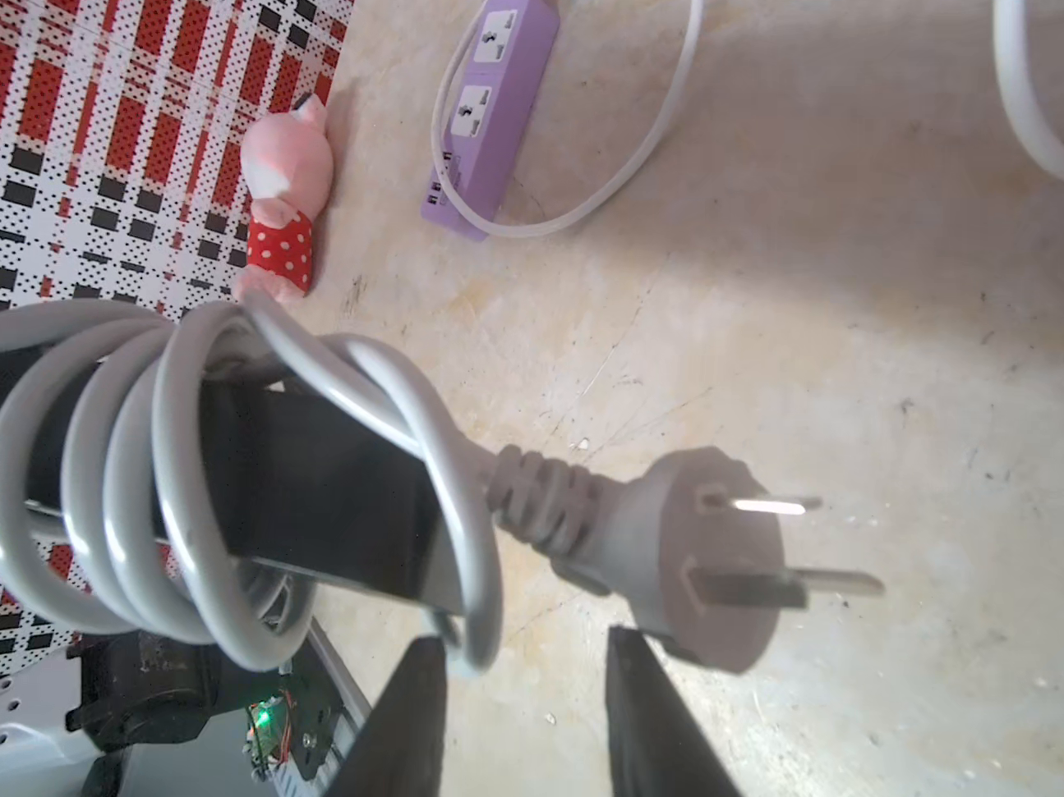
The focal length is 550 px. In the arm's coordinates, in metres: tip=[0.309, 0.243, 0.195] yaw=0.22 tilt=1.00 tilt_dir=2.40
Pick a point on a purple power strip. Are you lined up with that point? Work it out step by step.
Purple power strip: pixel (511, 48)
Spot straight below the gripper: (826, 609)
Error right in the picture ≈ -0.136 m
Error up in the picture ≈ 0.326 m
Picture right, in the arm's axes = (cos(yaw), sin(yaw)) = (cos(0.22), sin(0.22)) = (0.976, 0.218)
Picture up, in the arm's axes = (-sin(yaw), cos(yaw)) = (-0.218, 0.976)
Move = error right × picture right + error up × picture up = -0.136 × (0.976, 0.218) + 0.326 × (-0.218, 0.976) = (-0.204, 0.289) m
Target = tip + move = (0.309, 0.243) + (-0.204, 0.289) = (0.105, 0.532) m
Length of the move = √((-0.204)² + 0.289²) = 0.354 m
Lined up (within 0.02 m)? 0.354 ≥ 0.02, so no
